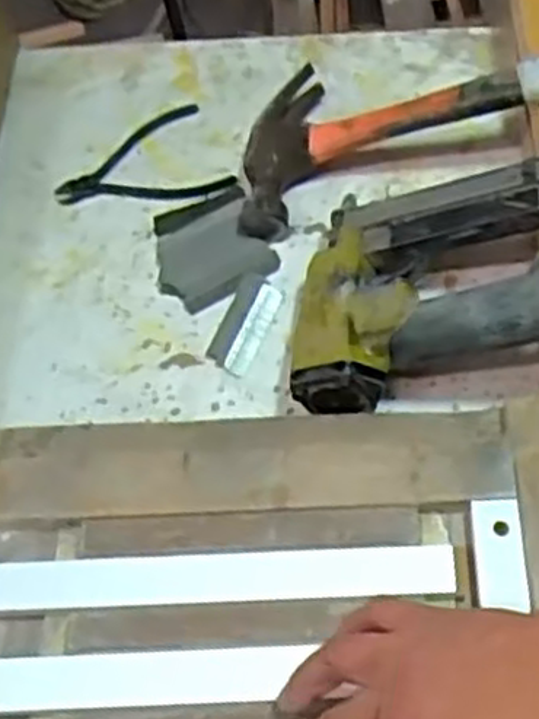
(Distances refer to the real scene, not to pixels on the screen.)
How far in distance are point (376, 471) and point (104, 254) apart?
24.3 cm

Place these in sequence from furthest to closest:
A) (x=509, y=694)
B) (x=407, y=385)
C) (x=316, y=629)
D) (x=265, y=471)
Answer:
(x=407, y=385) → (x=265, y=471) → (x=316, y=629) → (x=509, y=694)

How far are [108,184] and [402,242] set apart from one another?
8.56 inches

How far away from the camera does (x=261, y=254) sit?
0.616 meters

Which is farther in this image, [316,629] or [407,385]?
[407,385]

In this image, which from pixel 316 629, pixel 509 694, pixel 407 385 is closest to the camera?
pixel 509 694

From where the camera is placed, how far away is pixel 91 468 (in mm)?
525

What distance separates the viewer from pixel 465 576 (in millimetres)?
473

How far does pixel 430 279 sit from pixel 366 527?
184mm

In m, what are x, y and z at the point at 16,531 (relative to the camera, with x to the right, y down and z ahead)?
(-0.129, 0.088, 0.522)

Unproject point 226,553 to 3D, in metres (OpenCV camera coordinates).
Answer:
(-0.020, 0.095, 0.489)

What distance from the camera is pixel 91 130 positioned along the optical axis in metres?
0.695

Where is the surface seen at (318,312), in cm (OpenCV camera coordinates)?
(2.8, -2.6, 54.4)

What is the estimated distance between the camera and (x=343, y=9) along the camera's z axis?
1.725m

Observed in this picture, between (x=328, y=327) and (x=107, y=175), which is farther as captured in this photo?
(x=107, y=175)

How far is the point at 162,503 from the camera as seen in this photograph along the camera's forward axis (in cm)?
50.9

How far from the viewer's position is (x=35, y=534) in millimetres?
520

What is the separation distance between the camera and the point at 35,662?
47.5cm

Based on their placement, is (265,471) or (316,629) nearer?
(316,629)

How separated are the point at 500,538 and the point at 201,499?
151 mm

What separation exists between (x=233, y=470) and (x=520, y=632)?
7.34 inches

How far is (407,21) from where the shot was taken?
67.82 inches

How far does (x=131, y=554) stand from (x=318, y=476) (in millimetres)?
100
